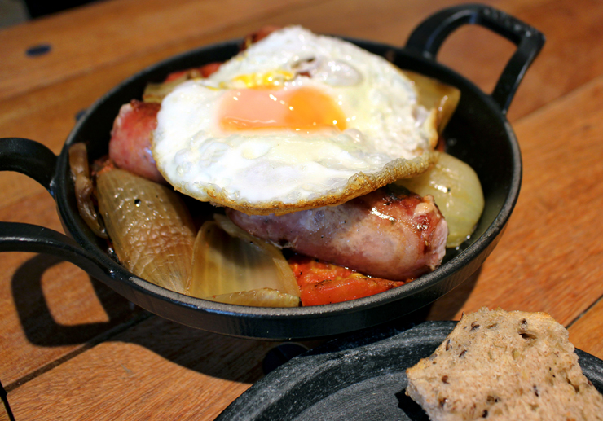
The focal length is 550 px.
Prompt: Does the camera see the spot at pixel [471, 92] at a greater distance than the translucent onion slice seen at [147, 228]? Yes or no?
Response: yes

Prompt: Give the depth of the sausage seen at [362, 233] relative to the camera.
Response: Roughly 19.9 cm from the viewpoint.

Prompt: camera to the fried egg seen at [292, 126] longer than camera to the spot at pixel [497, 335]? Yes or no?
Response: yes

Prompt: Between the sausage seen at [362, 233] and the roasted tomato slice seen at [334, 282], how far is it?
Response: Around 2.1 cm, point to point.

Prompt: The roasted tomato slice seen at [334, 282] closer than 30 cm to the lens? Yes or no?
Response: yes

